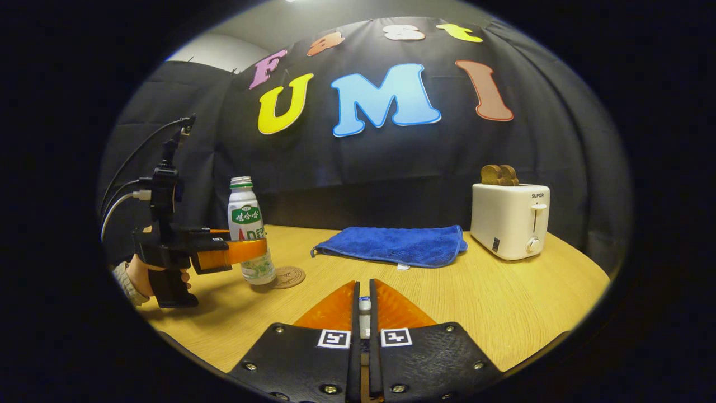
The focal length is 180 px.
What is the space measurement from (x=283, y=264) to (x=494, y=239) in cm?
44.0

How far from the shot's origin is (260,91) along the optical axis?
605 millimetres

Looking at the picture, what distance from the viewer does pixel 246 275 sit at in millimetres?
217

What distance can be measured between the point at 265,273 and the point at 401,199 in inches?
16.71

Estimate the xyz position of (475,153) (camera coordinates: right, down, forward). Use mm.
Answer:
(342, -177, 429)

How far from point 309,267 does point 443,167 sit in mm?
457

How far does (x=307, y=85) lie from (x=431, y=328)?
2.682ft

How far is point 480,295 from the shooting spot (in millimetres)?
171

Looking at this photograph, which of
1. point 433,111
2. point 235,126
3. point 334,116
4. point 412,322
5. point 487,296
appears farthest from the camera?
point 235,126

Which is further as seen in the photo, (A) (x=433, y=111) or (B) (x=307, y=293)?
(A) (x=433, y=111)

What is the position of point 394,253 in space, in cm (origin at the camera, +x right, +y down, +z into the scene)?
(6.9, 10.5, 33.4)

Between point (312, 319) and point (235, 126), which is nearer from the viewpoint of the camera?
point (312, 319)

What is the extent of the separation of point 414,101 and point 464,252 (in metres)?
0.506

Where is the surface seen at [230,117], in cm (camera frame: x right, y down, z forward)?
(-71.9, -56.0, 68.5)

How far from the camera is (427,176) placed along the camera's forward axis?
48.8 centimetres

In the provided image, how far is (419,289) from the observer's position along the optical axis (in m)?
0.224

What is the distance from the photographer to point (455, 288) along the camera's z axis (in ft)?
0.673

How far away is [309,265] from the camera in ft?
1.127

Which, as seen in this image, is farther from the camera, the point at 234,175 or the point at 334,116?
the point at 234,175

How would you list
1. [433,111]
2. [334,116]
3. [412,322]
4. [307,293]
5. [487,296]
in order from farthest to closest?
[334,116]
[433,111]
[307,293]
[487,296]
[412,322]

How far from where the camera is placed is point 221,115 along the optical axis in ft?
2.332

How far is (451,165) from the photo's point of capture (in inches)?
18.11

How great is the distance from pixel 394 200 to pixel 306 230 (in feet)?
1.135
